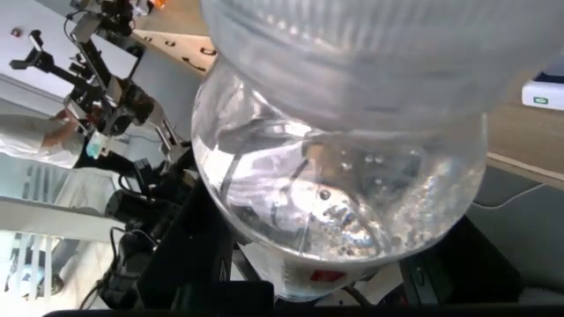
If I drew a straight line from point (497, 232) to point (503, 242), how long would it be?
a. 35 centimeters
b. 16 centimeters
c. 8 centimeters
d. 4 centimeters
Answer: d
How much distance separates the camera from point (543, 165)?
a. 23 centimeters
b. 45 centimeters
Answer: b
how far between point (510, 155) and point (543, 165)
a. 13 centimeters
b. 8 centimeters
c. 4 centimeters
d. 3 centimeters
Answer: c
How far from the camera would you say point (498, 158) is?
a. 98 centimeters
b. 70 centimeters
c. 49 centimeters
Answer: c
Report the depth value at point (510, 155).
a. 33 centimeters
b. 48 centimeters
c. 15 centimeters
d. 22 centimeters
Answer: b
Range to point (533, 127)?
a. 47 centimeters
b. 96 centimeters
c. 23 centimeters
d. 198 centimeters
Answer: a
